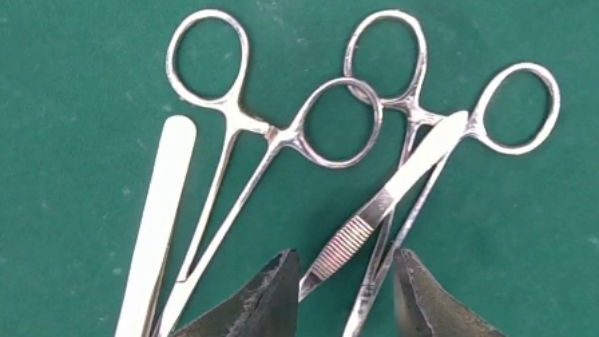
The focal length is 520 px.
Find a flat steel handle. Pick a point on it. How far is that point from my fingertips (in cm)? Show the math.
Where the fingertips would meet: pixel (347, 256), depth ≈ 14.8 cm
Flat steel handle: pixel (154, 233), depth ≈ 16.4 cm
Forward = object depth - fingertip depth = 16.4 - 14.8 = 1.6 cm
Right of the fingertips ≈ -6.2 cm
Down from the fingertips ≈ -0.4 cm
Straight-line distance = √(forward² + right² + down²) = √(1.6² + (-6.2)² + (-0.4)²) = 6.4 cm
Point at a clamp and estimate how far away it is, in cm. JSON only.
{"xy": [375, 276], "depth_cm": 16.9}
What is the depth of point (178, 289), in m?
0.169
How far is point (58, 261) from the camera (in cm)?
16.6
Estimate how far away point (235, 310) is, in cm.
9.7
